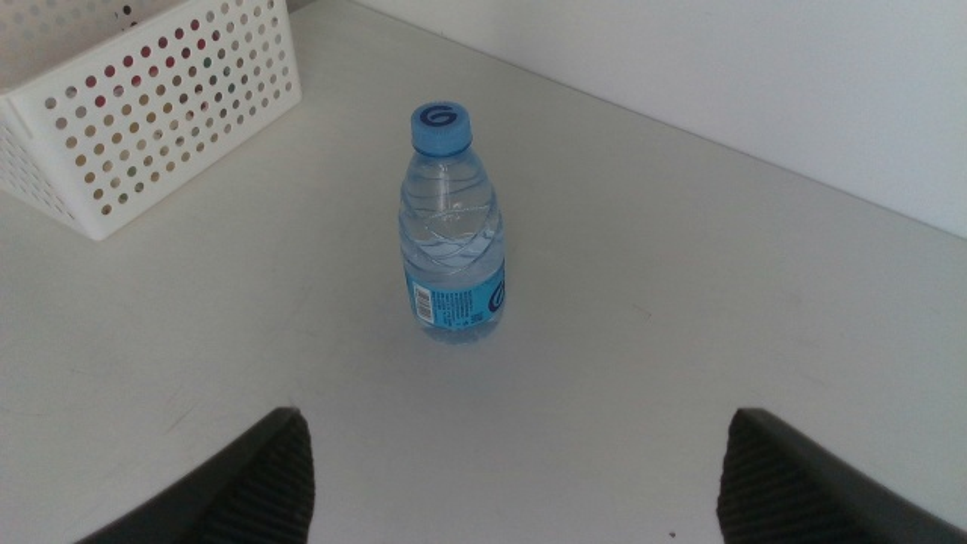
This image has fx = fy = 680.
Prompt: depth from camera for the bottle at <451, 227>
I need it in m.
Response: 0.379 m.

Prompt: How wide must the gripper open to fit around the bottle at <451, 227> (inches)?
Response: 2.3 in.

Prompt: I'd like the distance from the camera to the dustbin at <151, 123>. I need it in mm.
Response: 522 mm.

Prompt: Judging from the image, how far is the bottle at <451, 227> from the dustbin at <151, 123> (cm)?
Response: 28.8 cm.

